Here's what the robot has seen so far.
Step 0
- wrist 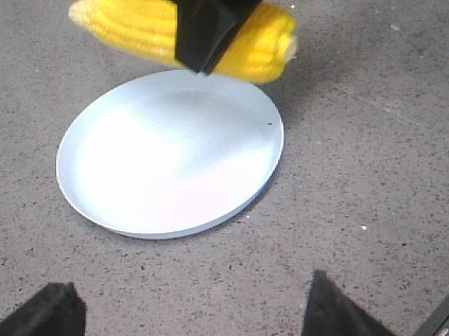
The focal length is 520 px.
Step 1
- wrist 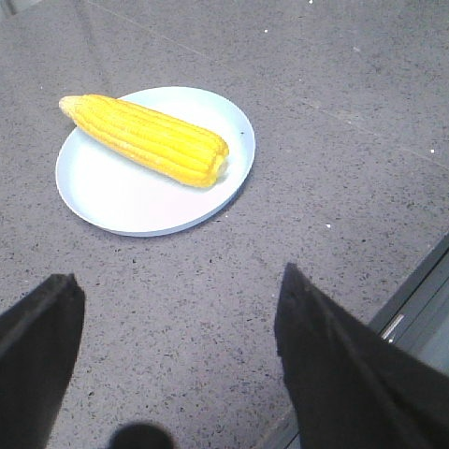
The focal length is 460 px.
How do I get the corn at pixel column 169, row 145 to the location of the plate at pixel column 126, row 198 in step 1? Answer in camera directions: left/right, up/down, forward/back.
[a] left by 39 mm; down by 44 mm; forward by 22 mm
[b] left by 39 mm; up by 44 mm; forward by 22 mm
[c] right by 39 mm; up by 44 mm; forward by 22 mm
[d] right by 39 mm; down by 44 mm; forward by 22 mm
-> [a]
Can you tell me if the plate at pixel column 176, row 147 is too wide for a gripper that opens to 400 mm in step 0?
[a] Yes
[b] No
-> [b]
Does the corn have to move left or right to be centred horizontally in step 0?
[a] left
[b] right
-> [b]
